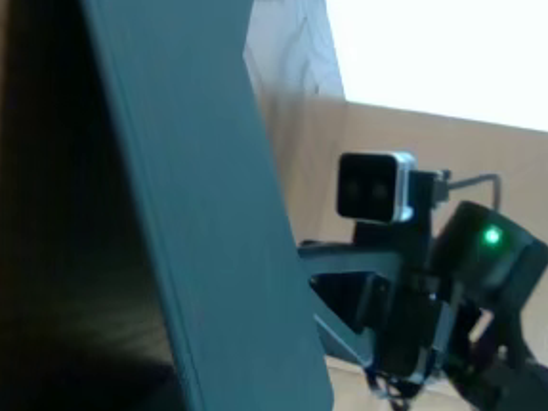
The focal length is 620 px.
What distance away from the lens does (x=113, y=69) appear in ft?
0.385

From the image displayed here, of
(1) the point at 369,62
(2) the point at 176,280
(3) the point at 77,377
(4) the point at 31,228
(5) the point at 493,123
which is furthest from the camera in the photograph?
(5) the point at 493,123

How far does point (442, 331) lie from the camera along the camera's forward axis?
1.153 ft

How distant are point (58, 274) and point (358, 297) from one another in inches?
8.17

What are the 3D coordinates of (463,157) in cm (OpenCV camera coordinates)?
(28.5, -7.2, 99.1)

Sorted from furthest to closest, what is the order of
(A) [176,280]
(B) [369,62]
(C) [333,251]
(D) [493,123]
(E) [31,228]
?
(D) [493,123] > (B) [369,62] > (C) [333,251] > (E) [31,228] > (A) [176,280]

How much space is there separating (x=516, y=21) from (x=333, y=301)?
0.418 m

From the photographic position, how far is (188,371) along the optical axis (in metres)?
0.117

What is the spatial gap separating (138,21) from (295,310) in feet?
0.507

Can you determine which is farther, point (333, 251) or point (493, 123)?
point (493, 123)

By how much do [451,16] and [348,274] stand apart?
40.3 cm

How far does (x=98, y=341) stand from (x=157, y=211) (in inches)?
4.22

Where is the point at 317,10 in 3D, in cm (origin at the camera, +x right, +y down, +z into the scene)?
(3.6, -17.1, 56.4)

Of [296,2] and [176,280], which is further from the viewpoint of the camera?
[296,2]

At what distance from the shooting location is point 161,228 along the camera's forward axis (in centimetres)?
12.4

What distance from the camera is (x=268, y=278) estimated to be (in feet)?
0.744

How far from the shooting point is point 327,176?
950 millimetres

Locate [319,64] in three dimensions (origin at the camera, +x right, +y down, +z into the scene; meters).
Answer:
(0.043, -0.139, 0.631)

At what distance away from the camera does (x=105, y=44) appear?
11.7cm

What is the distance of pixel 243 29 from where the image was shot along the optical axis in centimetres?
29.8

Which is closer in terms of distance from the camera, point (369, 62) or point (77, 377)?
point (77, 377)

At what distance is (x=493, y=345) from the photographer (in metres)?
0.410

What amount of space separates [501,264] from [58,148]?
1.012ft
